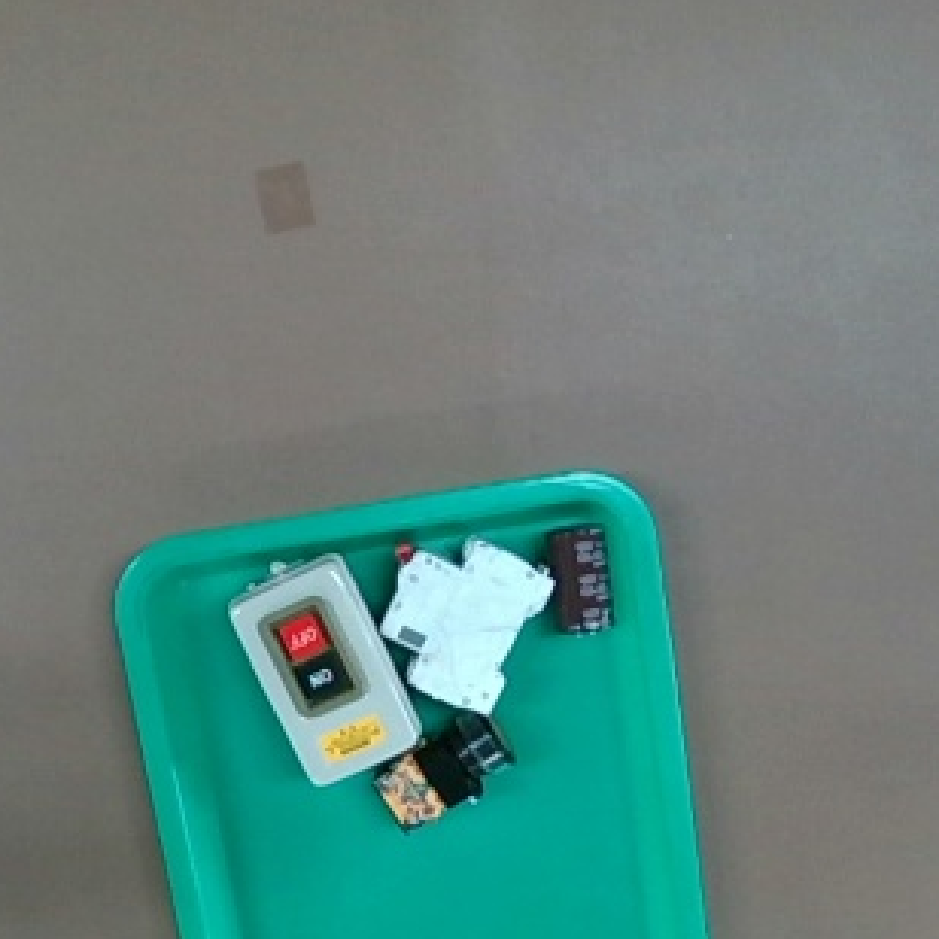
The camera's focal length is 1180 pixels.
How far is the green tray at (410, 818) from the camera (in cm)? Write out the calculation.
Actual size ~ 26.2 cm
Edge pixels: (165, 859), (684, 774)
Size in the image = sqrt((684 - 165)**2 + (859 - 774)**2) = 526 px
Depth = focal length * actual size / size in the image = 1180 * 26.2 / 526 = 58.8 cm
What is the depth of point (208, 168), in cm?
55.8
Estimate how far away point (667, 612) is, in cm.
59.8
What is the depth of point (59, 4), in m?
0.54
